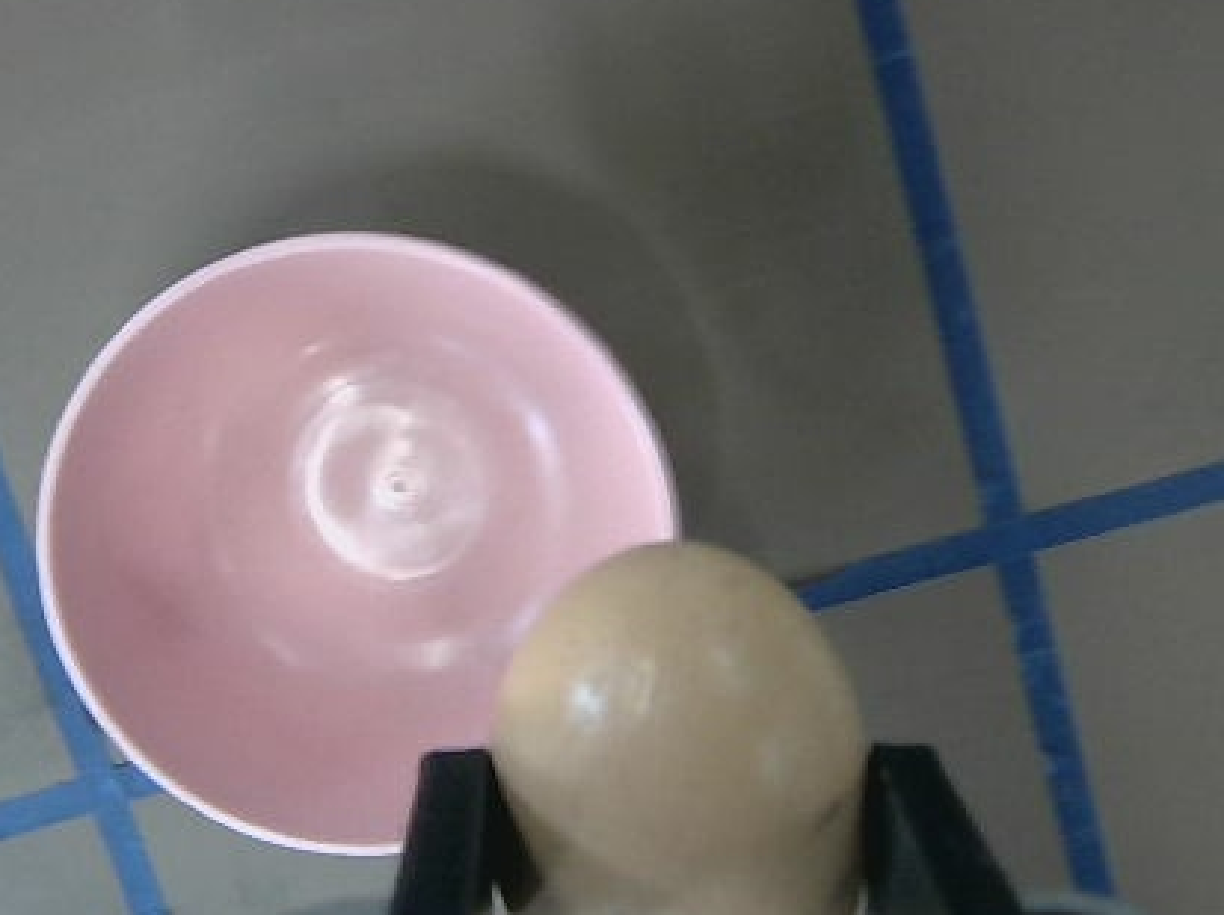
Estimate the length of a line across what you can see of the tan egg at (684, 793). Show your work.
Actual span: about 3.8 cm
Edge pixels: (505, 793), (860, 793)
Span in the image = 860 - 505 = 355 px
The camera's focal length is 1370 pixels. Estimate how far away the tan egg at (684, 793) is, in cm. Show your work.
Depth = focal length * actual span / span in the image = 1370 * 3.8 / 355 = 14.7 cm
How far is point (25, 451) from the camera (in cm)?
34.1
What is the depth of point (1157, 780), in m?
0.345
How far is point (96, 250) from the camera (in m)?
0.333
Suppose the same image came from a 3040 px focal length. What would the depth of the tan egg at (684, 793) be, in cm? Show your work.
Depth = focal length * actual span / span in the image = 3040 * 3.8 / 355 = 32.5 cm
